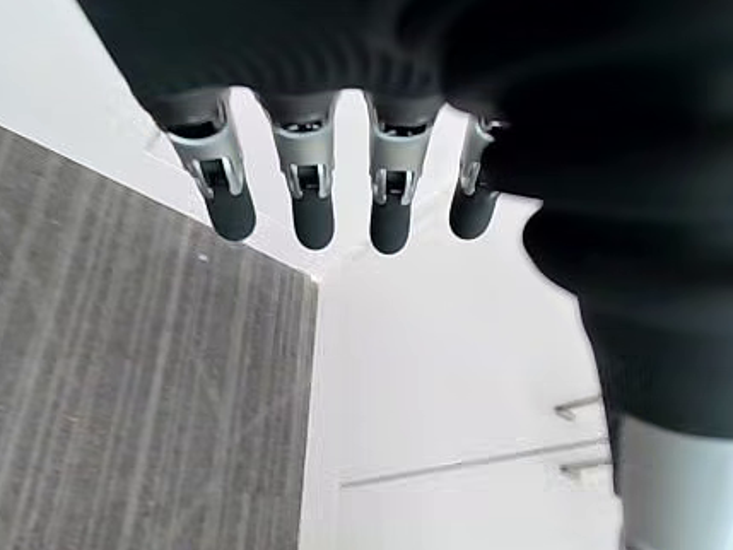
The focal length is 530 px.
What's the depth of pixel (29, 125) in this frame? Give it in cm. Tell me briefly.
Pixel (29, 125) appears at a camera distance of 77.8 centimetres.
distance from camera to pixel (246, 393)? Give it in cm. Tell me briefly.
In camera coordinates, pixel (246, 393) has a depth of 82.9 centimetres.
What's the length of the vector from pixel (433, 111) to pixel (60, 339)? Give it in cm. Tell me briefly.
Measured point to point, pixel (433, 111) and pixel (60, 339) are 70.5 centimetres apart.
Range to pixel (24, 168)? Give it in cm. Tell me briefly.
Relative to the camera, pixel (24, 168) sits at a depth of 76.7 centimetres.
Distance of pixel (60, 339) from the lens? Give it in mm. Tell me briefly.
Pixel (60, 339) sits 697 millimetres from the camera.
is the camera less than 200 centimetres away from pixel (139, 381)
yes
